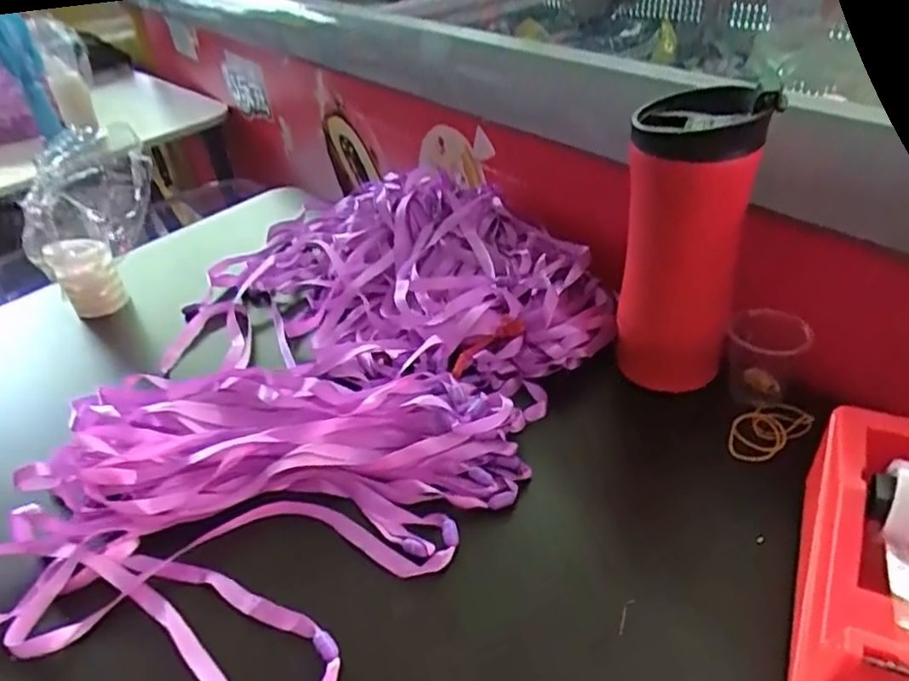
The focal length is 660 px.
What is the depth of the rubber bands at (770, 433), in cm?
42.8
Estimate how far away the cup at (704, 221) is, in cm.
41.6
